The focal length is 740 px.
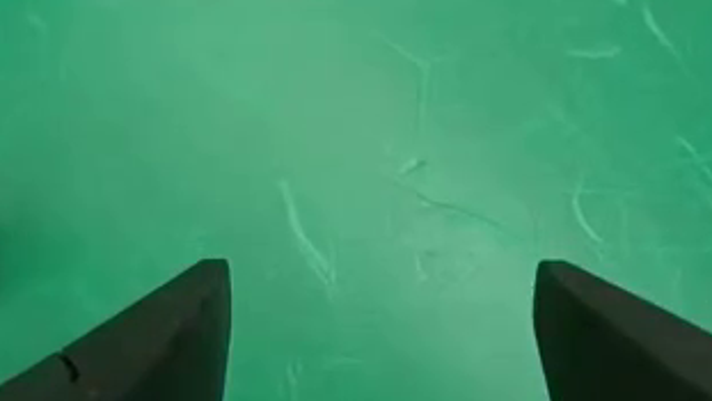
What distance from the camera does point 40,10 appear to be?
27.3cm

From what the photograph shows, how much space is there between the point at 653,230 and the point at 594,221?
1.7 cm

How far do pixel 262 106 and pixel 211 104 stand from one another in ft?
0.059

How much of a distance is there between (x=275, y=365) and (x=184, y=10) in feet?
0.438

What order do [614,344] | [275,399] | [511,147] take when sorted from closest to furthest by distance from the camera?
[614,344]
[275,399]
[511,147]

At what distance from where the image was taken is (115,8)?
10.67 inches

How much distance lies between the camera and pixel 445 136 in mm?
245

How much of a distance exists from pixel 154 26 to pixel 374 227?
112 millimetres

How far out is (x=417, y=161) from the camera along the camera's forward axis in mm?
243

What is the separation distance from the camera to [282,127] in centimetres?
25.0

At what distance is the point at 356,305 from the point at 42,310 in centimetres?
10.1

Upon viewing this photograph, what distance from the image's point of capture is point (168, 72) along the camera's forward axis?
0.260 m

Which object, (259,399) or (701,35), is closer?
(259,399)

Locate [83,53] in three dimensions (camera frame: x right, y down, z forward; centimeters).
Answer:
(-10.0, -5.4, 26.5)

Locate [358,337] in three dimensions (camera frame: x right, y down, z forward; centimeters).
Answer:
(0.0, 4.1, 22.5)

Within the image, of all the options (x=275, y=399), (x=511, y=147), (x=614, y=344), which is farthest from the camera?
(x=511, y=147)

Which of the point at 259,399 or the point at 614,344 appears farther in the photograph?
the point at 259,399

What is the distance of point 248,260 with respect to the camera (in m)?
0.236

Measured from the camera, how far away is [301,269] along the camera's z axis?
23.3 cm

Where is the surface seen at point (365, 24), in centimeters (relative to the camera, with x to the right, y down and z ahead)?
(0.3, -6.3, 26.1)

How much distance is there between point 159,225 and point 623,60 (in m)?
0.163

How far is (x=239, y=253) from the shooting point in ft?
0.777
